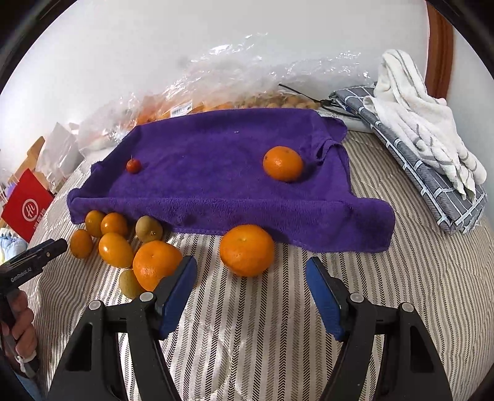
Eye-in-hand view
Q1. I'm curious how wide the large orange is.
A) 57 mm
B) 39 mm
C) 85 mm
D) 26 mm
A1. B)

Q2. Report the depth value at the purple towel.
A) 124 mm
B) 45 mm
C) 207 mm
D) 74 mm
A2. C)

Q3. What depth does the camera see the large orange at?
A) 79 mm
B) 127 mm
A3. B)

